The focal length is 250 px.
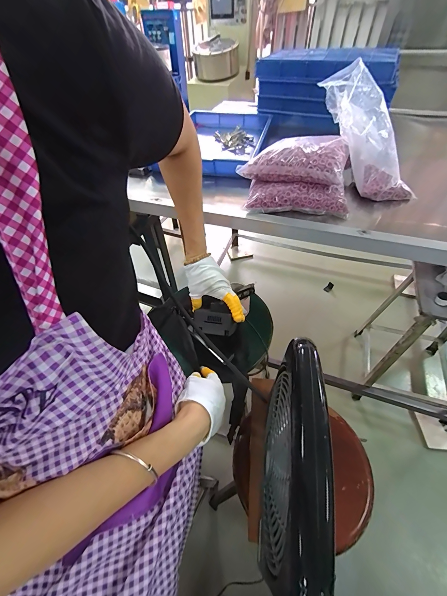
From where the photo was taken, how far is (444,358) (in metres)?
1.041

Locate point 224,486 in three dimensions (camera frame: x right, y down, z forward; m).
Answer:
(0.003, 0.626, 0.846)

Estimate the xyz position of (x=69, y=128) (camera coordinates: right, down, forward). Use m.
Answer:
(-0.080, -0.088, 0.132)

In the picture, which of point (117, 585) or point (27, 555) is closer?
point (27, 555)

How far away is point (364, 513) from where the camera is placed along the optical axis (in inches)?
19.20

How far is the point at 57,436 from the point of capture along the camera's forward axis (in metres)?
0.224

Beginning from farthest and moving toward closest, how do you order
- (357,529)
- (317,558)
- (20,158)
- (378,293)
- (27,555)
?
(378,293)
(357,529)
(317,558)
(27,555)
(20,158)

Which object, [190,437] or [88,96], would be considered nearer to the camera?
[88,96]

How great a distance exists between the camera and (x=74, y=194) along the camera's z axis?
0.143m

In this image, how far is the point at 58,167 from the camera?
0.134 meters

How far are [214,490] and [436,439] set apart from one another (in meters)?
0.823

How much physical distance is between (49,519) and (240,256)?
1505mm

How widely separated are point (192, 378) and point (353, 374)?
1.032 m

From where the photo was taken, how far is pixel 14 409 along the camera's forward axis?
16.8 cm

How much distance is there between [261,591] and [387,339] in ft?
3.291

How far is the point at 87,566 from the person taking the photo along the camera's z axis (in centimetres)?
24.2

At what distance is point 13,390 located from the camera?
15.5 cm

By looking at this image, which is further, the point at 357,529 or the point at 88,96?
the point at 357,529

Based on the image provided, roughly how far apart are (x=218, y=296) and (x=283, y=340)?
3.276ft

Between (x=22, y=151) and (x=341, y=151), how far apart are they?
52.9cm

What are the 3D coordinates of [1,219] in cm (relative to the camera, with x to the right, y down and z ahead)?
(-11.0, -3.9, 12.6)

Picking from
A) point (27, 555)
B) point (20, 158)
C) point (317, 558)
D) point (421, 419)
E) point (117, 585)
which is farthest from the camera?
point (421, 419)

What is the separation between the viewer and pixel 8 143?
118 millimetres
